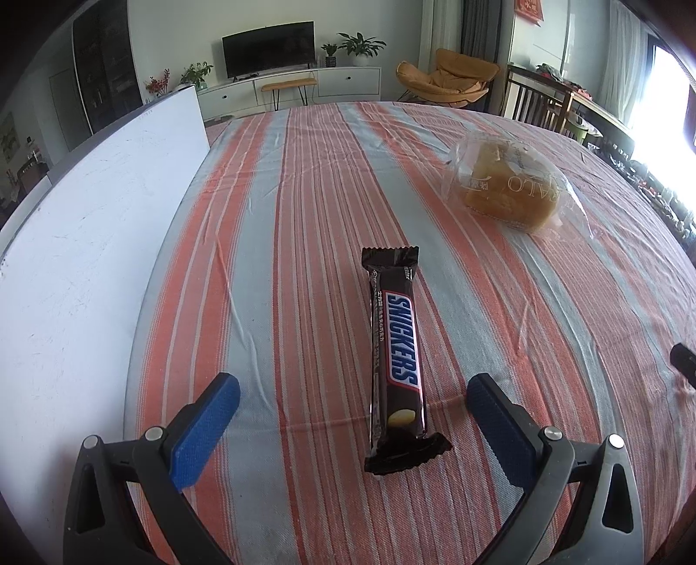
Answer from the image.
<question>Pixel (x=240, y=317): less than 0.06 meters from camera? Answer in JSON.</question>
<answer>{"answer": false}</answer>
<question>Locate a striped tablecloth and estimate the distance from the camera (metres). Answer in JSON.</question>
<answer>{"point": [305, 217], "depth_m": 0.18}</answer>
